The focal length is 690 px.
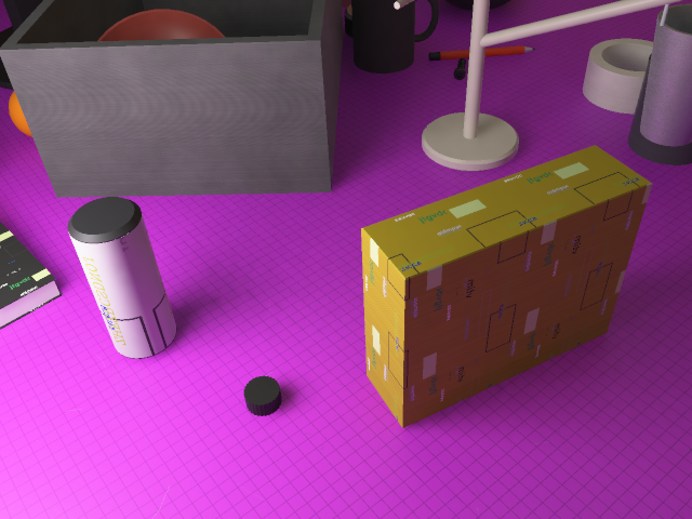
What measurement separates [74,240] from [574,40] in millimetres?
775

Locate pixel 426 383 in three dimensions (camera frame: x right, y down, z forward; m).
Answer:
(0.057, 0.088, 0.492)

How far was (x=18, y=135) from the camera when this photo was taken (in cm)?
85.7

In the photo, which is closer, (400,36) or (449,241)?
(449,241)

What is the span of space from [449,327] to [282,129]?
315 mm

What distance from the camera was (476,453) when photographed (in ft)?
1.628

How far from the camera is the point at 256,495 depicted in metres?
0.479

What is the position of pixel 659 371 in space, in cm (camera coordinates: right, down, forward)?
(24.6, 8.8, 54.4)

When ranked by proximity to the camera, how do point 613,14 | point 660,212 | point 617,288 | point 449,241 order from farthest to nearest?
1. point 660,212
2. point 613,14
3. point 617,288
4. point 449,241

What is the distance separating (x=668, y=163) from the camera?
749 millimetres

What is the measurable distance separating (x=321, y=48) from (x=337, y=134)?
7.56 inches

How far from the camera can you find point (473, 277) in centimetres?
44.3

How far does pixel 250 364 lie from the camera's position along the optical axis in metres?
0.567

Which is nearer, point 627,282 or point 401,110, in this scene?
point 627,282

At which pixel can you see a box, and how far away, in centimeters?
(496,279), 45.6 centimeters

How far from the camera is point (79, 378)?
0.564m

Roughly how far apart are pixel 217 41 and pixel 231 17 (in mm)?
412

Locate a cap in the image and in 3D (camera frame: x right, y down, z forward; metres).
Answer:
[263, 396], at (-0.063, 0.104, 0.525)

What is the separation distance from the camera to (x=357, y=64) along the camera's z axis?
952 mm

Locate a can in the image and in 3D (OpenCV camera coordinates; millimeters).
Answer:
(123, 275), at (-164, 12, 512)
